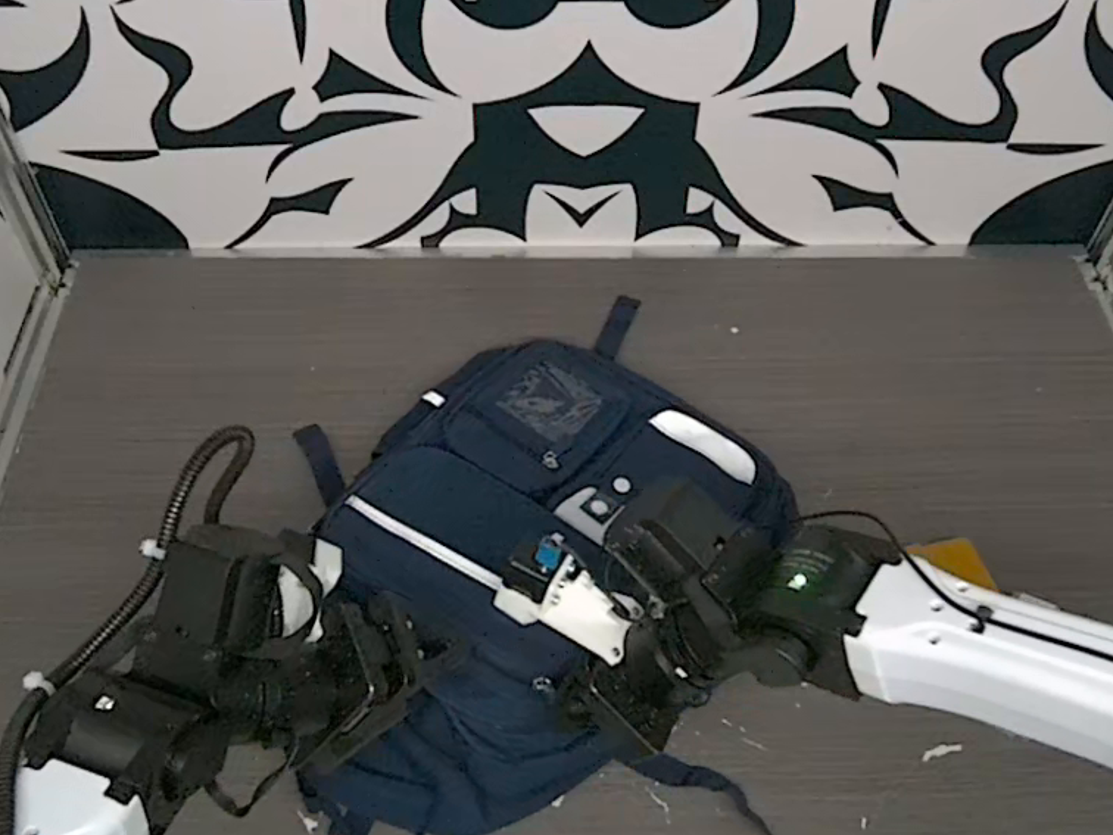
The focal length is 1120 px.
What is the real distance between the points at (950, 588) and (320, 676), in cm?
38.2
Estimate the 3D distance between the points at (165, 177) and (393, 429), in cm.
40.7
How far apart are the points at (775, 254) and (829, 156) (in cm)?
13.5
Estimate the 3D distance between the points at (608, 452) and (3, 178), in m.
0.709
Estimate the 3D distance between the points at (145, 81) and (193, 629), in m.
0.692
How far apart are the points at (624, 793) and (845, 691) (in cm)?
33.8
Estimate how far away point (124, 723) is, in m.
0.561
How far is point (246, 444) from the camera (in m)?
0.684
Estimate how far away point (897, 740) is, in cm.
89.2
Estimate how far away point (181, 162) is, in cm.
119.5
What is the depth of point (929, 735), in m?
0.892
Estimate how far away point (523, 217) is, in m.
1.255
